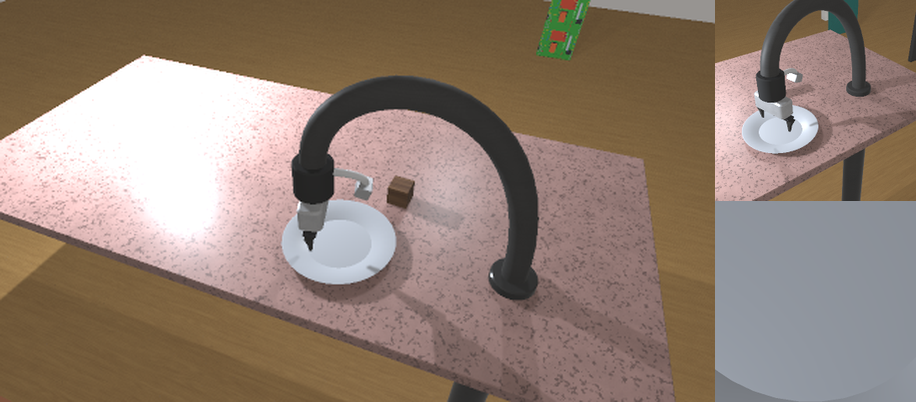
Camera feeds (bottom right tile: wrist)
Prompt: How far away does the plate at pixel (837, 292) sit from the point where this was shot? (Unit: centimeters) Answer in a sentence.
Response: The plate at pixel (837, 292) appears at a camera distance of 17.3cm.

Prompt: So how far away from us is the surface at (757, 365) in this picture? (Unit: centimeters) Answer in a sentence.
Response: In camera coordinates, the surface at (757, 365) has a depth of 19.0cm.

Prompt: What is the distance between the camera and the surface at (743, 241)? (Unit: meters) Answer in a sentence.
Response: The surface at (743, 241) appears at a camera distance of 0.170m.

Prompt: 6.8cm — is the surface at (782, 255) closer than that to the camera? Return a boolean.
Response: false

